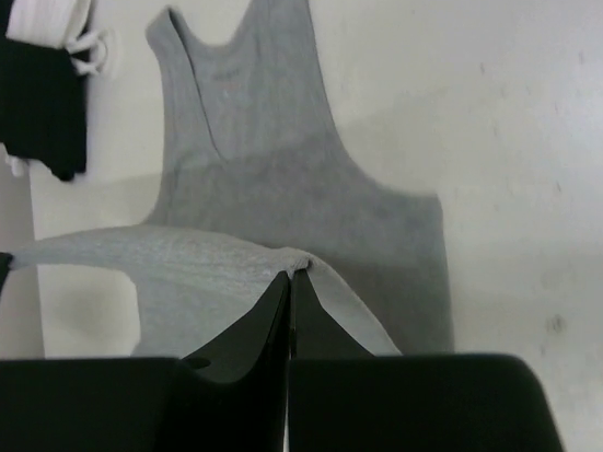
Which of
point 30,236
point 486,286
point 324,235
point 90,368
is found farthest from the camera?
point 30,236

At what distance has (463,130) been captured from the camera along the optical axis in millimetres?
272

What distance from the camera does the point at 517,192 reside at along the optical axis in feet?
0.837

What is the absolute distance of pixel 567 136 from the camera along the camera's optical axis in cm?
23.8

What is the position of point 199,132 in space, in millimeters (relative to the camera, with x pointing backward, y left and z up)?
(-426, 101, 92)

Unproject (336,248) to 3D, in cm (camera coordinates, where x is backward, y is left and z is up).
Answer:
(-33.6, -2.7, -1.8)

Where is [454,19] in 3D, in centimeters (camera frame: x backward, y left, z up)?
(-27.1, -9.8, 13.2)

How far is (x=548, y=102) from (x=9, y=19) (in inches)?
25.96

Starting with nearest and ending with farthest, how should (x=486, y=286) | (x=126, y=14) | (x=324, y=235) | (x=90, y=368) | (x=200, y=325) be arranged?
(x=90, y=368) → (x=486, y=286) → (x=324, y=235) → (x=200, y=325) → (x=126, y=14)

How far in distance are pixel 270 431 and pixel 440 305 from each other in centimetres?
25.5

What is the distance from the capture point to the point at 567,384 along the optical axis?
245 mm

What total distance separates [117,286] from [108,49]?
290mm

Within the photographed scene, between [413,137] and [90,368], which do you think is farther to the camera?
[413,137]

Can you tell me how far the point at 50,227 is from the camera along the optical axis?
0.647m

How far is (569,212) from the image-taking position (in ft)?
0.785

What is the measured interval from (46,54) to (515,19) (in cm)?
51.4

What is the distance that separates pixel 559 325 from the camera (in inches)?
9.69

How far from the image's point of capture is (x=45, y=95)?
538 millimetres

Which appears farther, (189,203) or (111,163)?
(111,163)

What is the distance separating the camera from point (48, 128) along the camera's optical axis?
0.553 metres

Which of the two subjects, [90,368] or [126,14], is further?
[126,14]

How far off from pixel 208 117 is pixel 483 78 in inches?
10.03

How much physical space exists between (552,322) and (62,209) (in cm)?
61.9
